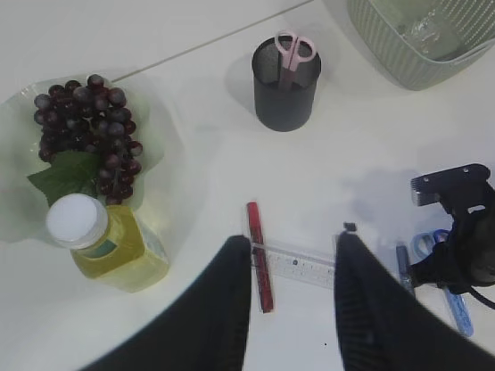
Prompt: Along the direction of approach, how far does the cap lie ahead of the tips in meters?
Response: 0.192 m

Prompt: What direction, left or right, puts the gripper in line with the cap?
Response: left

